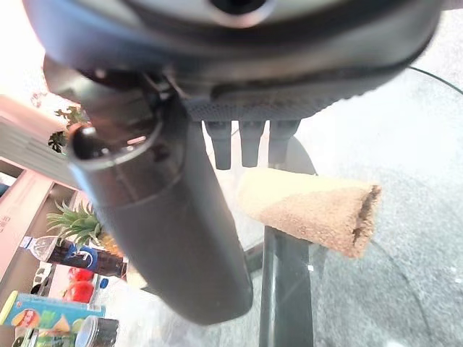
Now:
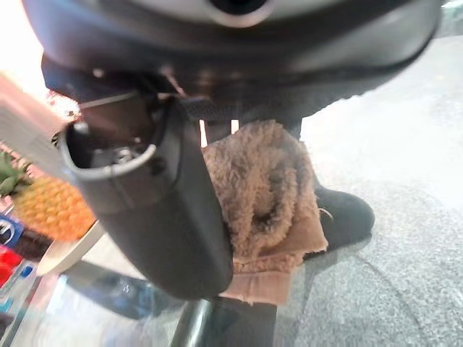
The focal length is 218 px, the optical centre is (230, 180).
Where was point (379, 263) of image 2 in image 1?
[375, 236]
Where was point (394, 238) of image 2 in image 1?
[386, 215]
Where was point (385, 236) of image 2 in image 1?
[379, 214]
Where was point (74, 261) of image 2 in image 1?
hidden
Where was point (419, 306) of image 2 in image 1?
[406, 266]
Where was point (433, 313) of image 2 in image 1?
[416, 270]
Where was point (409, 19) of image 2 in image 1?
on the gripper
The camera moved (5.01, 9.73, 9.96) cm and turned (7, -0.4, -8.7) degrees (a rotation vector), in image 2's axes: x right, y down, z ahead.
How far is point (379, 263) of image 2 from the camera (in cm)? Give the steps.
In image 1: (375, 236)
Lens distortion: small
Without the rotation = (375, 236) rotated by (-7, 0.4, 8.7) degrees = (371, 289)
Parallax in y = 289 - 263 = 26 px
Pixels from centre = 289 - 180 = 109 px
Depth = (focal length × move down - pixels from centre × move ahead) / parallax = (218 × 9.73 - 109 × 9.96) / 26 = (2121.14 - 1085.64) / 26 = 1035.5 / 26 = 39.8 cm
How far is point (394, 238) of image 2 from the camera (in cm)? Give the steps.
In image 1: (386, 215)
Lens distortion: small
Without the rotation = (386, 215) rotated by (-7, 0.4, 8.7) degrees = (384, 268)
Parallax in y = 268 - 238 = 30 px
Pixels from centre = 268 - 180 = 88 px
Depth = (focal length × move down - pixels from centre × move ahead) / parallax = (218 × 9.73 - 88 × 9.96) / 30 = (2121.14 - 876.48) / 30 = 1244.66 / 30 = 41.5 cm
